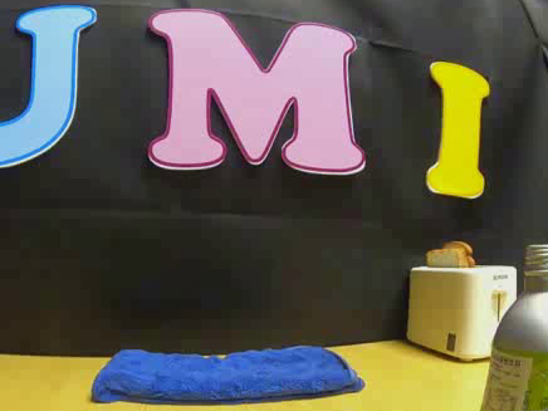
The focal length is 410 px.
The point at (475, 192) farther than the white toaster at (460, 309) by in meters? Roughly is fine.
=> 0.17 m
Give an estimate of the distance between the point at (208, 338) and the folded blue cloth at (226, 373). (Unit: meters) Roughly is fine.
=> 0.17 m
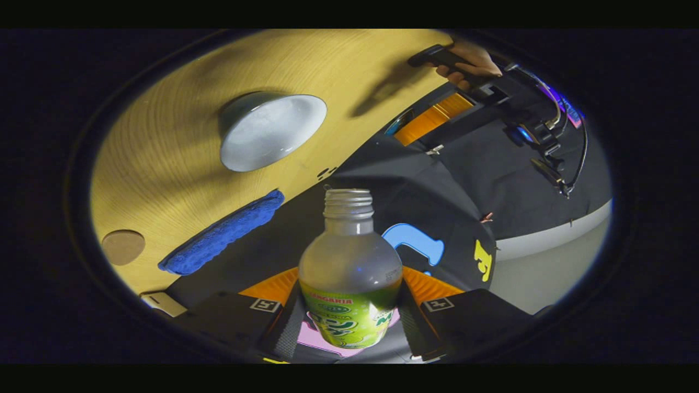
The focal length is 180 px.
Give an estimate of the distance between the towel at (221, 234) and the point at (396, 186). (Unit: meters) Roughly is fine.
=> 0.57 m
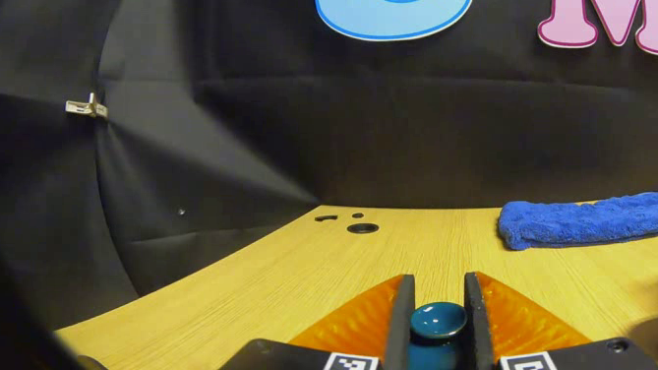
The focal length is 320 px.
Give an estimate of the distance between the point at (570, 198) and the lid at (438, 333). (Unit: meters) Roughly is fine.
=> 0.61 m
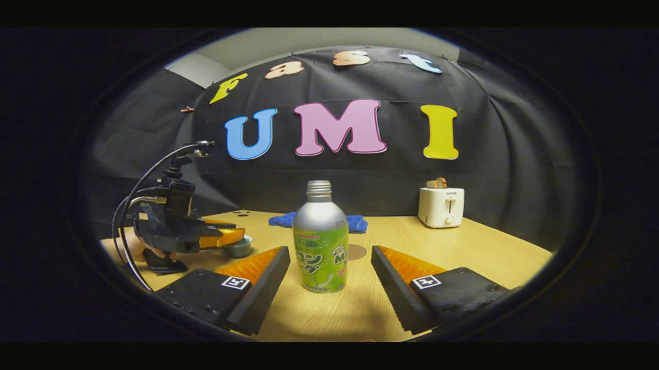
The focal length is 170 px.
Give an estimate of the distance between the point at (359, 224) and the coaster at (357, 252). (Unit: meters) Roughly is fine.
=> 0.17 m
